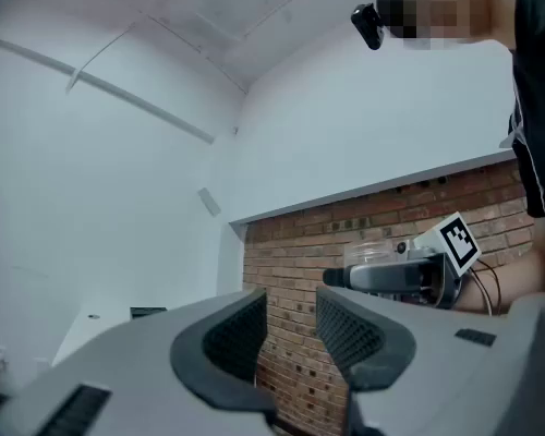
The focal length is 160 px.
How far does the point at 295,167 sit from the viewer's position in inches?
34.20

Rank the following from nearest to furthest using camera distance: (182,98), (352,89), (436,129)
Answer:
(436,129) → (352,89) → (182,98)

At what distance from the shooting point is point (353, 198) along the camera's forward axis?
2.398 feet

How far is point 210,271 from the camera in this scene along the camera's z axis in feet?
3.677

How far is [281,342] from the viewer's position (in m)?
0.818

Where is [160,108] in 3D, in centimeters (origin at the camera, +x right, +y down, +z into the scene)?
(-85.7, -80.2, 98.2)

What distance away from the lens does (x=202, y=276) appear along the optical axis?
1152 millimetres

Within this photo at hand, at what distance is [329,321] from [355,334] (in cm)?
2.7

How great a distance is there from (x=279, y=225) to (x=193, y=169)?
32.02 inches

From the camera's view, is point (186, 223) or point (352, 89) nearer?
point (352, 89)

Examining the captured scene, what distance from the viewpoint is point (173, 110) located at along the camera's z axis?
1.059 meters

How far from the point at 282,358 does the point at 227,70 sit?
102.77 inches

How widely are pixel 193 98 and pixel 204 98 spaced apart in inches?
4.50

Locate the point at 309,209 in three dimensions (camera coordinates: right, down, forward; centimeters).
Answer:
(20.5, -4.6, 90.7)

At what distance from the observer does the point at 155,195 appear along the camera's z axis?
1.002 metres

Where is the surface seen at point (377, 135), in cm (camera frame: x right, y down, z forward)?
(46.1, -36.9, 59.4)

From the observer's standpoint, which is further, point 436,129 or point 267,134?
point 267,134

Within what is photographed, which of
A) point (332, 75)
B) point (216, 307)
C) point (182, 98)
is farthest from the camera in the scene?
point (182, 98)

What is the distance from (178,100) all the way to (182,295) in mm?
1481

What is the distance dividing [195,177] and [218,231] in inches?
18.64

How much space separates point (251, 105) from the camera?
1477mm

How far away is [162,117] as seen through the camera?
104.6 centimetres

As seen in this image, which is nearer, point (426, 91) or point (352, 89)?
point (426, 91)
